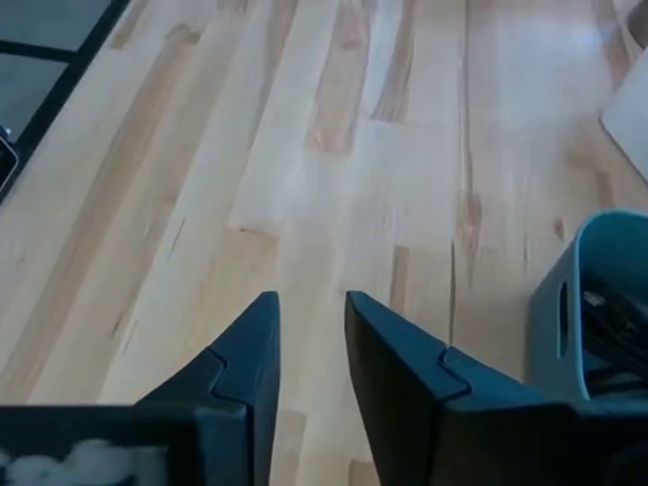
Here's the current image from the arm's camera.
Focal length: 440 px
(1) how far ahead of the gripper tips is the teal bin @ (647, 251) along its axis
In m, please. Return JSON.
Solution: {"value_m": 0.158}
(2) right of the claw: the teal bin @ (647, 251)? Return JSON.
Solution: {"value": true}
